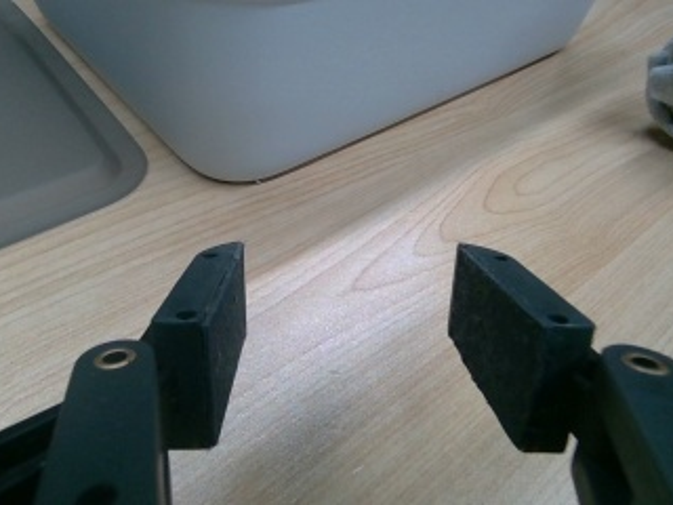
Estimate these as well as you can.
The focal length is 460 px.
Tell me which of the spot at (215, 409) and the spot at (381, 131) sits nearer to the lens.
The spot at (215, 409)
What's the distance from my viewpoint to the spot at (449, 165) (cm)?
21.9 centimetres
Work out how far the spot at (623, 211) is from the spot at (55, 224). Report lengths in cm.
23.7 centimetres
